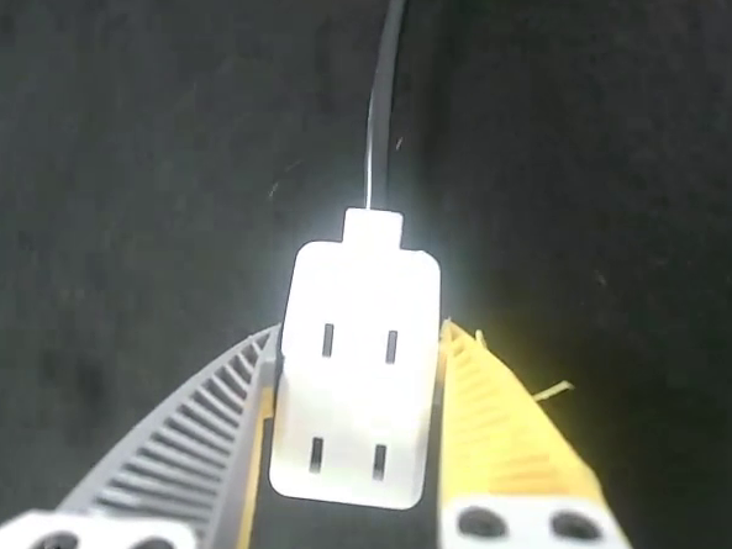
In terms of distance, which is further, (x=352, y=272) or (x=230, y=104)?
(x=230, y=104)

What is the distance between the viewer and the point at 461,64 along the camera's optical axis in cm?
15.2

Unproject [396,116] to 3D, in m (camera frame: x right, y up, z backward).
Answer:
(0.008, 0.043, -0.154)

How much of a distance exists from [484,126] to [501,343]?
0.061m

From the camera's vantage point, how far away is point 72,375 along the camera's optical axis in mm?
162

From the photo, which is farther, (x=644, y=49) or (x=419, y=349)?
(x=644, y=49)

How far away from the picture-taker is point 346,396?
114 mm

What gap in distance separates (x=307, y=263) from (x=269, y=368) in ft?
0.076

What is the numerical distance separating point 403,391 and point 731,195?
11.1cm

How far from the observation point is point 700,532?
16.7 centimetres

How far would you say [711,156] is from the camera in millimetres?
154

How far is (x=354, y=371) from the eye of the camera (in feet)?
0.375

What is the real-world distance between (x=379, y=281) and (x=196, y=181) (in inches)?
2.71

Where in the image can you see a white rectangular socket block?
[358,368]

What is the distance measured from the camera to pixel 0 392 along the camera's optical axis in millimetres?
162

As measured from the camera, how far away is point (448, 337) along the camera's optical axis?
0.124 metres

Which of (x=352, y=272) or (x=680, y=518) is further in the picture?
(x=680, y=518)

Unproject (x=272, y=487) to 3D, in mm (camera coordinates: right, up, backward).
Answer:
(-27, -62, -166)
